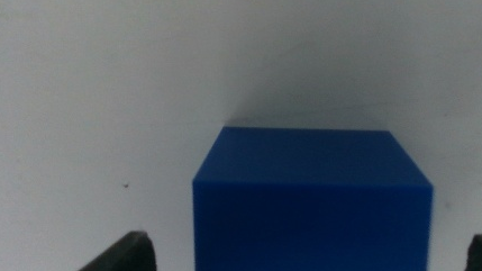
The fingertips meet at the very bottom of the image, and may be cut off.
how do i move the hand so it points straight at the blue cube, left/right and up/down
right by 0 mm and up by 18 mm
